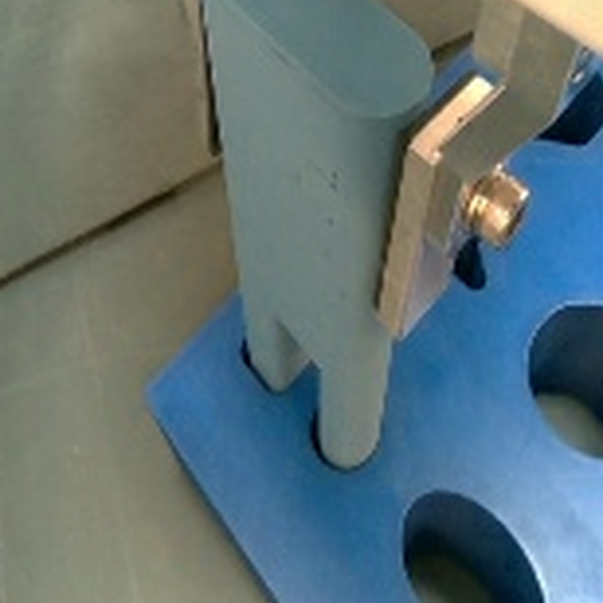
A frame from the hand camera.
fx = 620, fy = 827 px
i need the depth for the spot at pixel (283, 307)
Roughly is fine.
About 18 centimeters
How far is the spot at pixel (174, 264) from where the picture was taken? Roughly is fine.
About 30 centimeters
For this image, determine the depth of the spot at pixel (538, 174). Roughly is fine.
About 24 centimeters
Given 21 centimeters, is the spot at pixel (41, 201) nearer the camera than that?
No
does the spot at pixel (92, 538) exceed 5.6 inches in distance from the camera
Yes
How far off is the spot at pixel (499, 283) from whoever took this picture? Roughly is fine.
About 22 centimeters
